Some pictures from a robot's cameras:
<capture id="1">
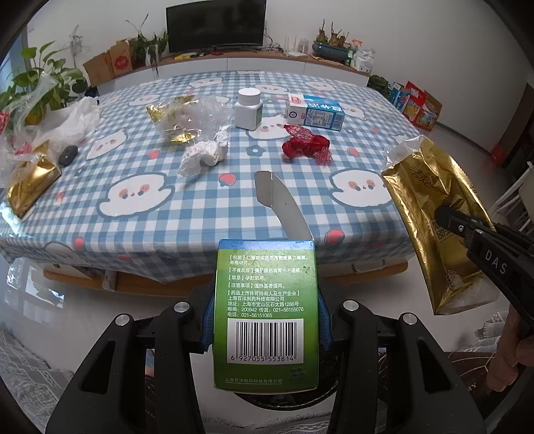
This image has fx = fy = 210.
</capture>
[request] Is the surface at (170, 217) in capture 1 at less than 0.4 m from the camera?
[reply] Yep.
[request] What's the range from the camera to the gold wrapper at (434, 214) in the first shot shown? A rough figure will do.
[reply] ~0.14 m.
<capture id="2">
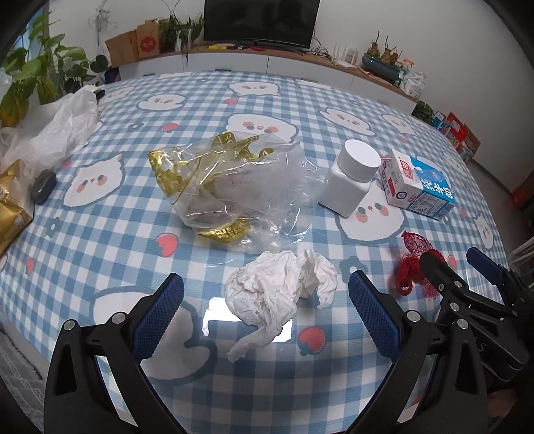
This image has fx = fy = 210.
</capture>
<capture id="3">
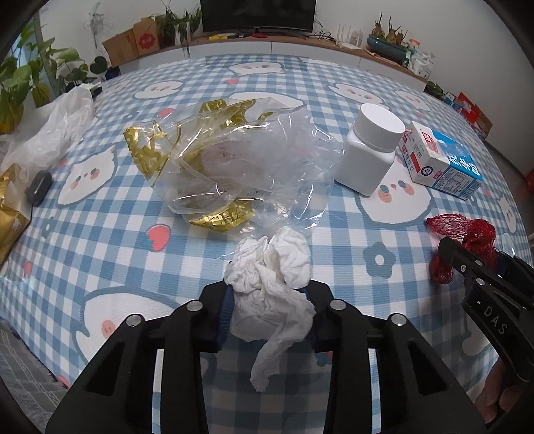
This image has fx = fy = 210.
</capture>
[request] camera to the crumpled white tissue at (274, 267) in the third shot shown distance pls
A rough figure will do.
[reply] ~0.10 m.
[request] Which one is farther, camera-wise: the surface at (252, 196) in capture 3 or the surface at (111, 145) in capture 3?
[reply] The surface at (111, 145) in capture 3.
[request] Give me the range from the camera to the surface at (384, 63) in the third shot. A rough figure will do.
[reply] ~0.88 m.
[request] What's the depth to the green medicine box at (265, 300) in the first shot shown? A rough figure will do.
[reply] ~0.08 m.
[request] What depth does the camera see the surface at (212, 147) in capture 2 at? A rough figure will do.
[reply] ~0.13 m.
